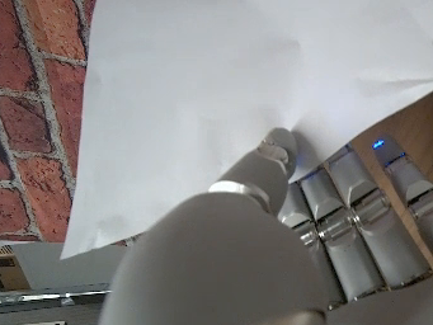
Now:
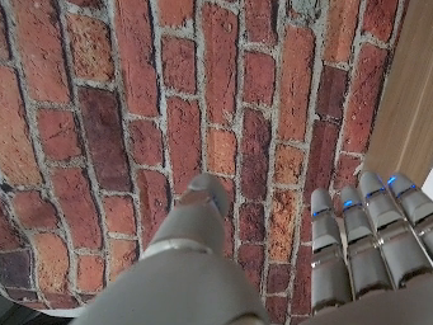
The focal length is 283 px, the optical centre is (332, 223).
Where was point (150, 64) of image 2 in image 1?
out of view
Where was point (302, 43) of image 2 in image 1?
out of view
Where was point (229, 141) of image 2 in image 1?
[63, 5]
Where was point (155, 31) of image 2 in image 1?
out of view
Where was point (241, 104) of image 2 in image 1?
out of view
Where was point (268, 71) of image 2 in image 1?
out of view
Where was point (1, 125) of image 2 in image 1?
out of view
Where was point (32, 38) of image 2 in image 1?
out of view
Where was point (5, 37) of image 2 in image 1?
out of view
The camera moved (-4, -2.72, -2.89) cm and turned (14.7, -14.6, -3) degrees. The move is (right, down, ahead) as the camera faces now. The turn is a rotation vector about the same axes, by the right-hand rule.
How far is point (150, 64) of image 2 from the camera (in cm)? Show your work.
In image 1: out of view, so can't triangulate
Depth: about 50.2 cm
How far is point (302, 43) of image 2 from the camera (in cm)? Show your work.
In image 1: out of view, so can't triangulate
Depth: about 51.7 cm
